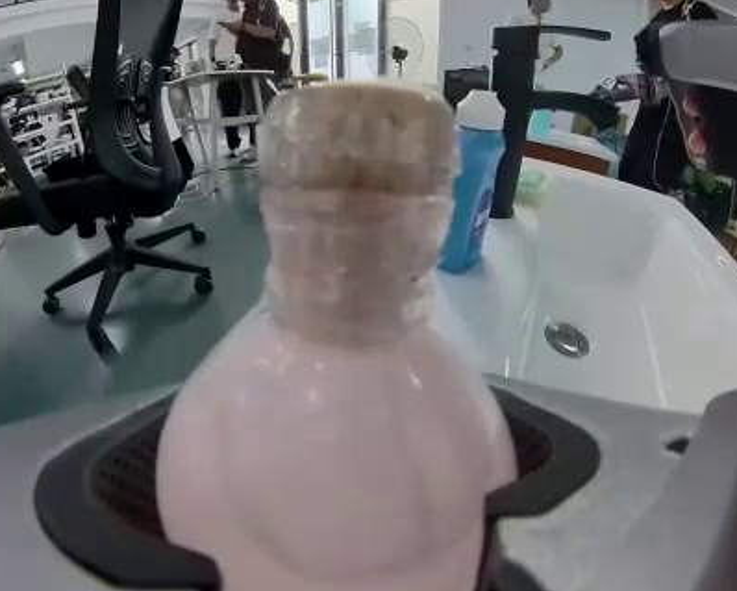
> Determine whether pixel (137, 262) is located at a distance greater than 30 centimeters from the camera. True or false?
True
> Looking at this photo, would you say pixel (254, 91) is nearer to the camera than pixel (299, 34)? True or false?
True
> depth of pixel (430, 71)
317.5 centimeters
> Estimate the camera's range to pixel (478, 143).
14.8 centimeters
